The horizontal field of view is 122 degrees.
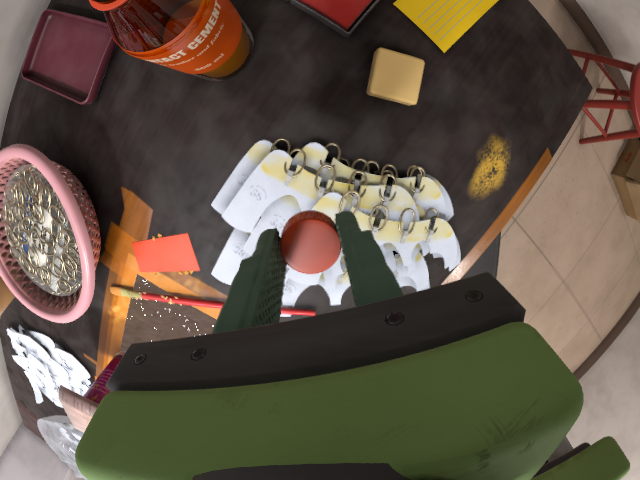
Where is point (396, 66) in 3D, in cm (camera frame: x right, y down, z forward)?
(7.4, -16.7, 25.1)

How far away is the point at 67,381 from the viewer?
438mm

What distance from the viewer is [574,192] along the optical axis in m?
1.082

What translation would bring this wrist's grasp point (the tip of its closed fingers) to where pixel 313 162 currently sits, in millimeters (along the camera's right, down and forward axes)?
(-1, -77, 111)

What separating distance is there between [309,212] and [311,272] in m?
0.036

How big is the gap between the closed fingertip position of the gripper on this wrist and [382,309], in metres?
0.118

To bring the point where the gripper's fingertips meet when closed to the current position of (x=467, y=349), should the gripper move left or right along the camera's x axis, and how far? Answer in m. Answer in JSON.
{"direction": "right", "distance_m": 0.035}

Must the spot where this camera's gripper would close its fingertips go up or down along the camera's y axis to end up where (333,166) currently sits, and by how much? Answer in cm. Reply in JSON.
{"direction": "up", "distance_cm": 7.3}

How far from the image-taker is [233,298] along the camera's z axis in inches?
4.51

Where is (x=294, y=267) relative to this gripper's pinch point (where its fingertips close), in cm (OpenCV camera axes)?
(-0.9, 1.8, -0.7)

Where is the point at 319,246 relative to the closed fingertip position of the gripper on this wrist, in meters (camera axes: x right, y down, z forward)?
(0.006, 0.005, -0.012)

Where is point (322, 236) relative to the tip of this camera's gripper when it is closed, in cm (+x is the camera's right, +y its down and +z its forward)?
(0.7, -0.1, -1.4)

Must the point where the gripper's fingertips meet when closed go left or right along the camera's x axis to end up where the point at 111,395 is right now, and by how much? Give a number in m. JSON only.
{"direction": "left", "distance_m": 0.048}

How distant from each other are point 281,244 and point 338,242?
33mm

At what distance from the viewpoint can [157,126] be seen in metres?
0.284

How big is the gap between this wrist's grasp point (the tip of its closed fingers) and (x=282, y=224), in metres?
0.134

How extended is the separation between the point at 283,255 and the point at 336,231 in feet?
0.111

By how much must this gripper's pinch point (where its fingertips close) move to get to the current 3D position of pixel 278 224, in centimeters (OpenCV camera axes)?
(-3.8, -1.5, 12.9)

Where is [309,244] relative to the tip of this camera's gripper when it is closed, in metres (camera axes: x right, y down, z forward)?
(0.000, 0.004, -0.013)

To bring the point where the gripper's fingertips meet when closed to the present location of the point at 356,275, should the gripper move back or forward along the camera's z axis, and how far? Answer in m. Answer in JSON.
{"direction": "back", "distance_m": 0.075}
